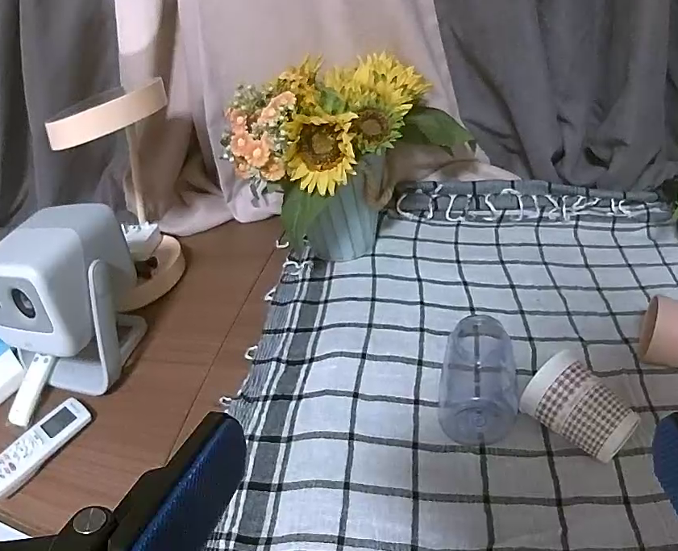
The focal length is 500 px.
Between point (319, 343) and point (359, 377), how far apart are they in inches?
2.98

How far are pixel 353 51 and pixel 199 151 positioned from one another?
337 millimetres

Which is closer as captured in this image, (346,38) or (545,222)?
(346,38)

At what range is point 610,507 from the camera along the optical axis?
13.04 inches

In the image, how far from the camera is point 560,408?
377 millimetres

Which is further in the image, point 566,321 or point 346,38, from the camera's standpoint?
point 346,38

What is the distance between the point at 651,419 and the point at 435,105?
1.741ft

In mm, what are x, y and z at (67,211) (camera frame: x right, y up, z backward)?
(-339, 75, -541)

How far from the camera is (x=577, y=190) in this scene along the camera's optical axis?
28.51 inches

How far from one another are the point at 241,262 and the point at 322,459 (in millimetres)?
394

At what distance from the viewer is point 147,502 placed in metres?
0.081

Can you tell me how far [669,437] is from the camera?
8.5 cm

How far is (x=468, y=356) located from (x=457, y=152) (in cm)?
39.2

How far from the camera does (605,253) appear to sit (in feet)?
2.089

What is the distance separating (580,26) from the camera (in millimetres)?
576

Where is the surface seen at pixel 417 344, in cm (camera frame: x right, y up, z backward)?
(8.6, -7.7, -54.1)

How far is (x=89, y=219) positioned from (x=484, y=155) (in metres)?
0.613

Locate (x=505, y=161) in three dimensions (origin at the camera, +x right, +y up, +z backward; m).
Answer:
(0.270, 0.190, -0.771)

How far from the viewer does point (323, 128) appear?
1.757ft

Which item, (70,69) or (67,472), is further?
(70,69)

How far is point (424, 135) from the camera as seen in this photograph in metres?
0.647

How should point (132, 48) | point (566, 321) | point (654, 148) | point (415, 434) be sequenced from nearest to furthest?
1. point (415, 434)
2. point (566, 321)
3. point (654, 148)
4. point (132, 48)

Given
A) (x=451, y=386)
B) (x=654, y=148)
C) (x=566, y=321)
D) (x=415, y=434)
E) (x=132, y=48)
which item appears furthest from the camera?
(x=132, y=48)
